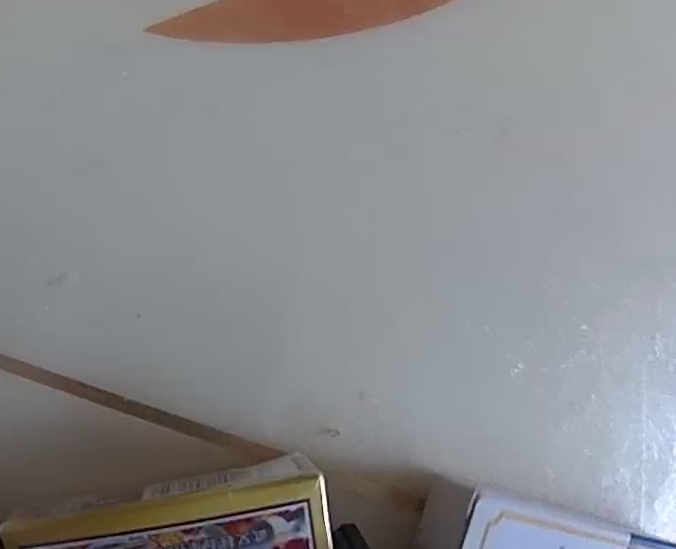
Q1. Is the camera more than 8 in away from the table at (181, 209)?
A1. No

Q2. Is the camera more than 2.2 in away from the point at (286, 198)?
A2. Yes

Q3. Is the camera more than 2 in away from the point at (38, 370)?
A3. Yes

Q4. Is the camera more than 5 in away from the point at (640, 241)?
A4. Yes

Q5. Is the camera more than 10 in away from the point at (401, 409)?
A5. No

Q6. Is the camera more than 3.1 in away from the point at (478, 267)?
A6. Yes

